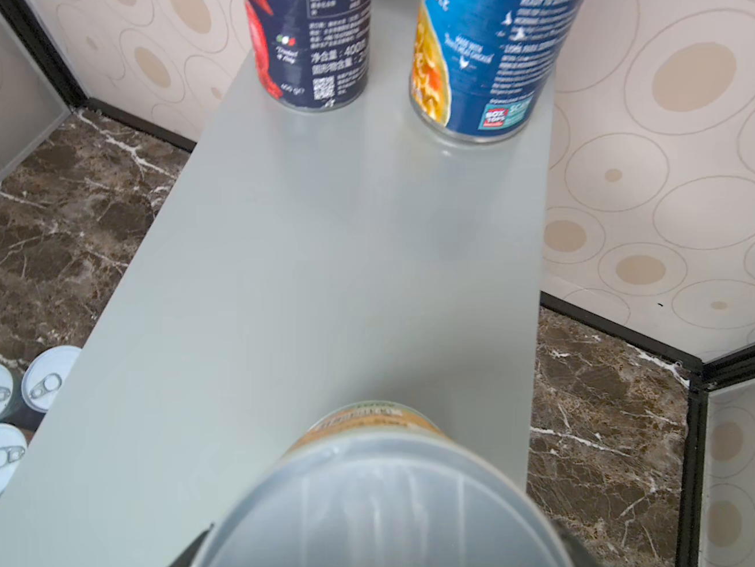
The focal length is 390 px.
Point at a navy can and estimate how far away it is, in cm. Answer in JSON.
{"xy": [493, 30], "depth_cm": 18.3}
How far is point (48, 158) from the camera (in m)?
0.64
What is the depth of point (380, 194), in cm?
22.2
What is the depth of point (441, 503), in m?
0.08
